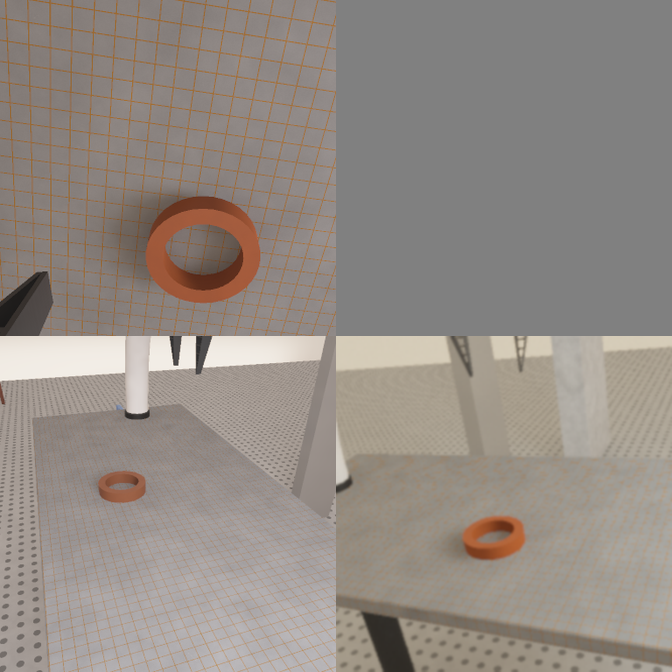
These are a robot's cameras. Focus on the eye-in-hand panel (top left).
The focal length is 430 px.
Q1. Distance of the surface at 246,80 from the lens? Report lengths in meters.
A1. I'd estimate 0.351 m.

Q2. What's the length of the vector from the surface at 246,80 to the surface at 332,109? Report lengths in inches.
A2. It comes to 3.1 in.

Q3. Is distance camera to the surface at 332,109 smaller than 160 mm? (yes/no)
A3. no

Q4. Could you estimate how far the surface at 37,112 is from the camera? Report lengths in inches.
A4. It's about 14.9 in away.

